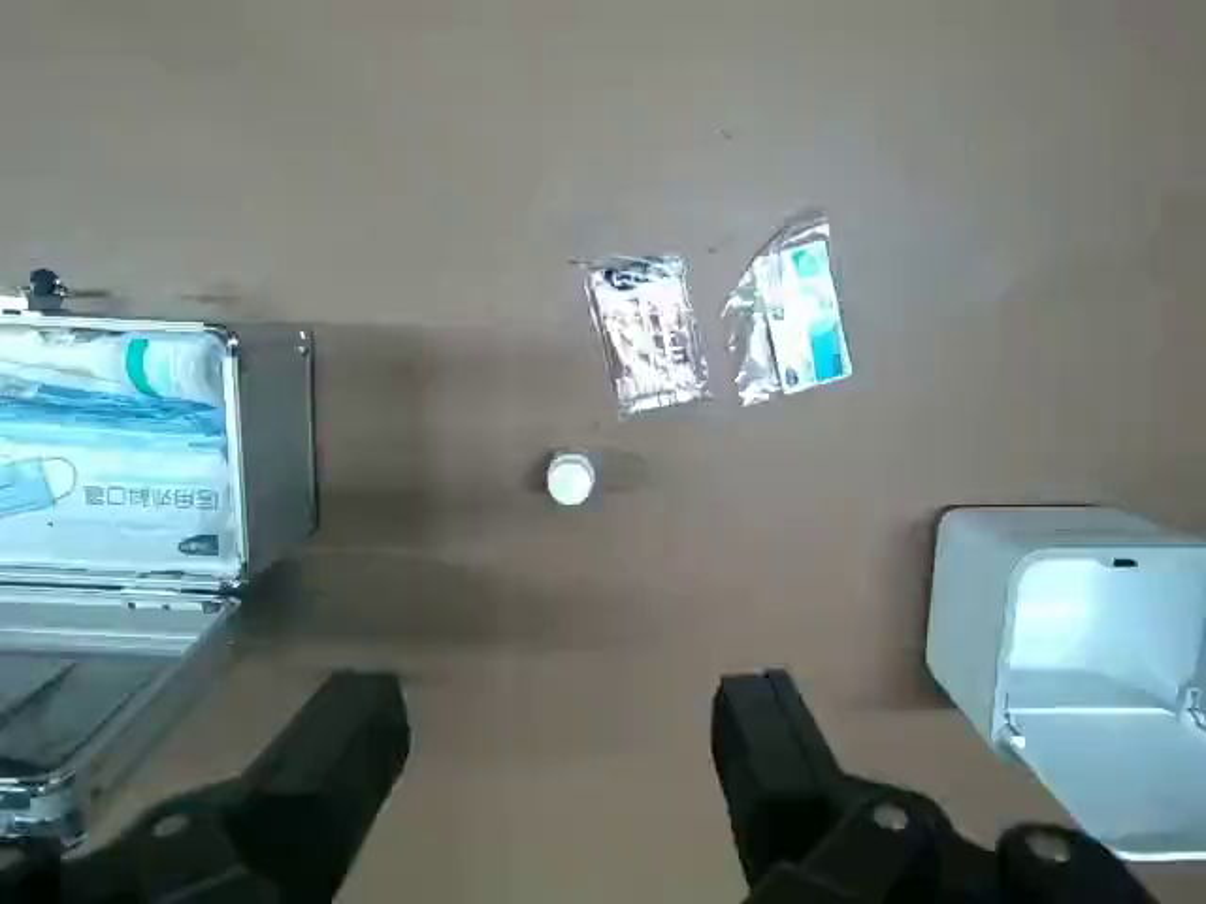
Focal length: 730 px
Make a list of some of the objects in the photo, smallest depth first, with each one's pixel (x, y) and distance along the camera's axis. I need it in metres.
blue and white packet: [87, 477]; 0.430 m
clear-lidded metal box: [151, 469]; 0.432 m
small white bottle: [570, 475]; 0.488 m
silver foil packet: [641, 309]; 0.523 m
silver foil packet: [782, 315]; 0.524 m
white plastic bin: [1073, 639]; 0.557 m

